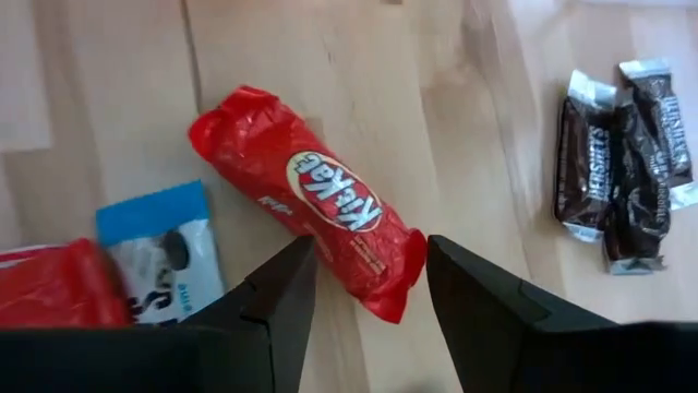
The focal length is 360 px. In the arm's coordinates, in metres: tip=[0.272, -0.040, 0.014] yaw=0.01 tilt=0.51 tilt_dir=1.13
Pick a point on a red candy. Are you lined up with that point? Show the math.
Red candy: at (311, 207)
Spot straight below the gripper: (377, 254)
Offset right in the picture ≈ -0.021 m
Offset up in the picture ≈ 0.014 m
Picture right, in the arm's axes = (cos(yaw), sin(yaw)) = (cos(0.01), sin(0.01)) = (1.000, 0.010)
Picture up, in the arm's axes = (-sin(yaw), cos(yaw)) = (-0.010, 1.000)
Move = offset right × picture right + offset up × picture up = -0.021 × (1.000, 0.010) + 0.014 × (-0.010, 1.000) = (-0.021, 0.014) m
Target = tip + move = (0.272, -0.040) + (-0.021, 0.014) = (0.251, -0.026) m
Distance to move = √((-0.021)² + 0.014²) = 0.025 m
Lined up (within 0.02 m)? 0.025 ≥ 0.02, so no
